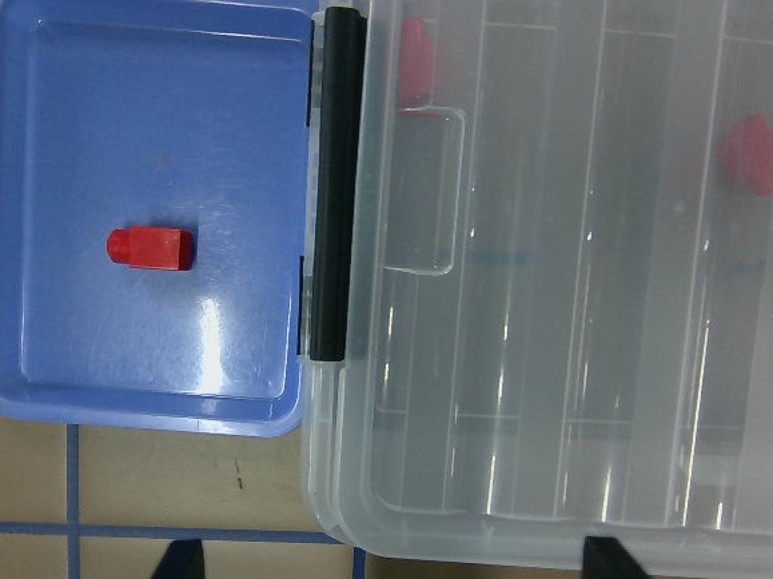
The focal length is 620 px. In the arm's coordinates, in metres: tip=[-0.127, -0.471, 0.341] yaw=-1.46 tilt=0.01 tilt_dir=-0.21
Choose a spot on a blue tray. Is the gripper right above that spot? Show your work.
Blue tray: at (130, 112)
Going straight down, the gripper lands at: (363, 354)
Error right in the picture ~ -0.181 m
Error up in the picture ~ 0.191 m
Picture right, in the arm's axes = (cos(yaw), sin(yaw)) = (cos(-1.46), sin(-1.46)) = (0.111, -0.994)
Picture up, in the arm's axes = (-sin(yaw), cos(yaw)) = (0.994, 0.111)
Move = error right * picture right + error up * picture up = -0.181 * (0.111, -0.994) + 0.191 * (0.994, 0.111) = (0.170, 0.201) m
Target = tip + move = (-0.127, -0.471) + (0.170, 0.201) = (0.043, -0.270) m
Distance to move = sqrt(0.170**2 + 0.201**2) = 0.263 m
Lined up (within 0.02 m)? 0.263 >= 0.02, so no
